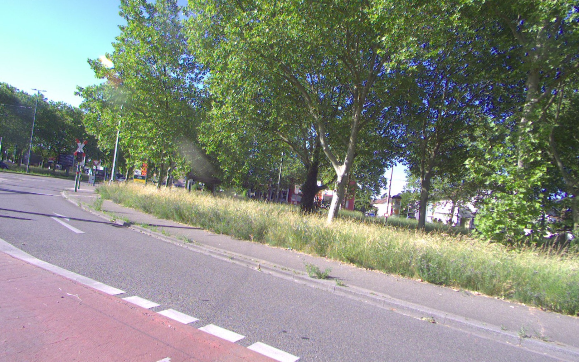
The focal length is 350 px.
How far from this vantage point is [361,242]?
33.6 feet

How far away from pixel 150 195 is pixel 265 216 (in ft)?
31.5

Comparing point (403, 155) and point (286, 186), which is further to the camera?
point (286, 186)

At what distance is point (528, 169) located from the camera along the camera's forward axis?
43.2 ft

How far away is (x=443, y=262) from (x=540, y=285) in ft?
6.02

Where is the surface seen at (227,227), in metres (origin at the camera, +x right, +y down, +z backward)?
(-2.21, 1.60, -12.35)

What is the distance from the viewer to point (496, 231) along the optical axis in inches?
484

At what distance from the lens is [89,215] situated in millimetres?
14235

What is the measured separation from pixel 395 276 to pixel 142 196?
13.8 m

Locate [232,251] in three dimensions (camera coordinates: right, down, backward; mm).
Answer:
(-1545, 1827, -9310)

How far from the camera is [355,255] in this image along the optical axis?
922 cm

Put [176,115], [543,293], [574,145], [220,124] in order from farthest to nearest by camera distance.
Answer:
[176,115] > [574,145] > [220,124] > [543,293]

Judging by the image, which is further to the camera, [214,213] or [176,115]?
[176,115]

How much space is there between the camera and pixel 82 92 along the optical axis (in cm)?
2249

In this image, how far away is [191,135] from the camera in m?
24.8

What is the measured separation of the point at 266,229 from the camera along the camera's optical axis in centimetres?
1193

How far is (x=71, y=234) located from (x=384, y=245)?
829 cm

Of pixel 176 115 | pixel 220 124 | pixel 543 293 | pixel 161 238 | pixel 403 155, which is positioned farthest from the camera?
pixel 403 155

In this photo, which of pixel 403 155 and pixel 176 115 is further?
pixel 403 155

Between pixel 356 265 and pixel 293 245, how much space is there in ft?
7.19

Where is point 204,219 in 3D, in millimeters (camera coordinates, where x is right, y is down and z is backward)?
(-3171, 1391, -12938)

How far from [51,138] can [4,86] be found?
12484mm

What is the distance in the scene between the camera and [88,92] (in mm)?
21876
